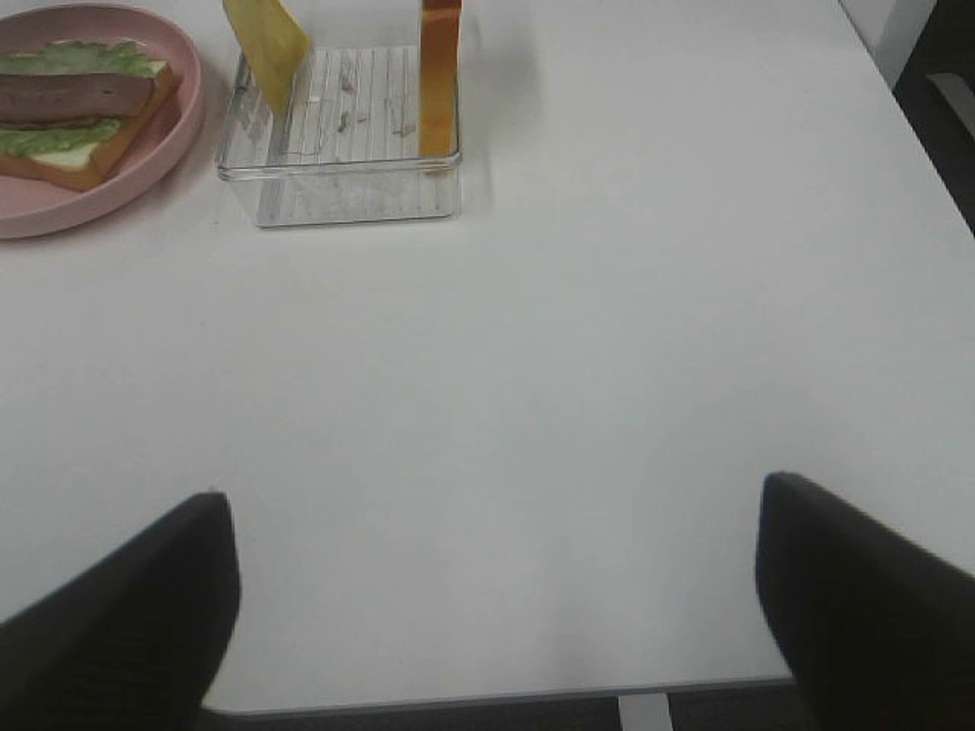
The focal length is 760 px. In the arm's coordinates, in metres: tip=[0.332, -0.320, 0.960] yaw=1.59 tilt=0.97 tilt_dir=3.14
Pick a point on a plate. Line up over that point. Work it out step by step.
Plate: pixel (61, 213)
Going straight down, the gripper lands: below the image
Gap right in the image ~ -0.222 m
Gap up in the image ~ 0.258 m
Image right, in the arm's axes = (cos(yaw), sin(yaw)) = (cos(1.59), sin(1.59)) = (-0.019, 1.000)
Image up, in the arm's axes = (-sin(yaw), cos(yaw)) = (-1.000, -0.019)
Move = gap right * image right + gap up * image up = -0.222 * (-0.019, 1.000) + 0.258 * (-1.000, -0.019) = (-0.254, -0.227) m
Target = tip + move = (0.332, -0.320) + (-0.254, -0.227) = (0.078, -0.547) m
Length of the move = sqrt((-0.254)**2 + (-0.227)**2) = 0.341 m
Already lined up (within 0.02 m)? 0.341 >= 0.02, so no
